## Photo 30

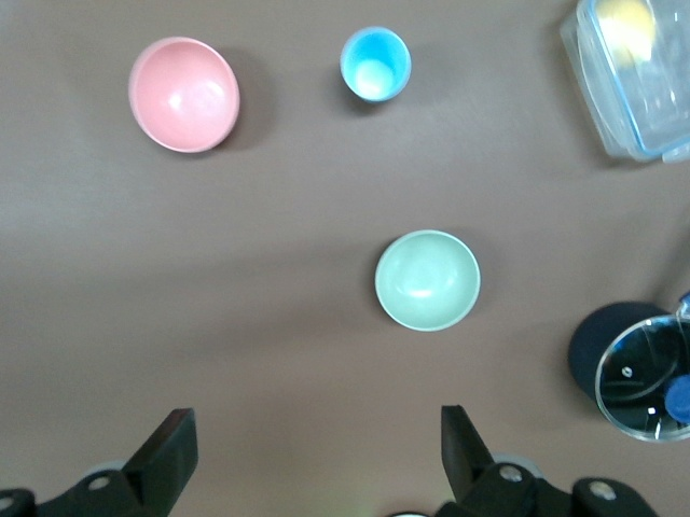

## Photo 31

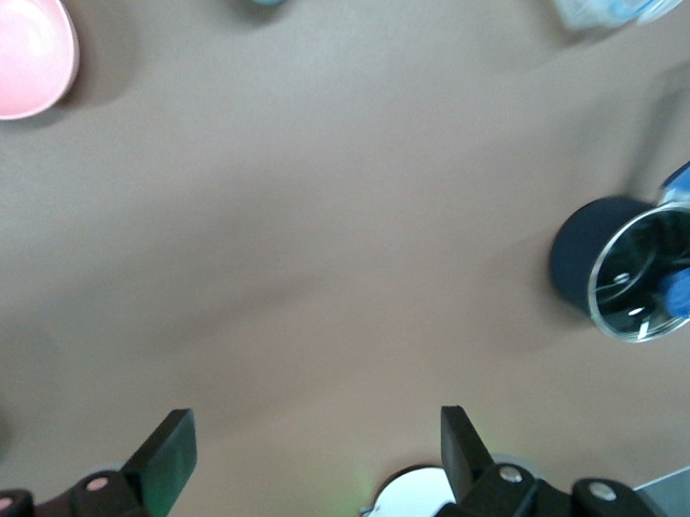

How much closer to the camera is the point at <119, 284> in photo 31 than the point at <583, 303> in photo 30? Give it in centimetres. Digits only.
12.3

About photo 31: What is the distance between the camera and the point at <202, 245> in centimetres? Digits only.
46.7

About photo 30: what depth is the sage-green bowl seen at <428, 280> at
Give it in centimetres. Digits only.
59.4

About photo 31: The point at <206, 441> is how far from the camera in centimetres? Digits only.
55.5

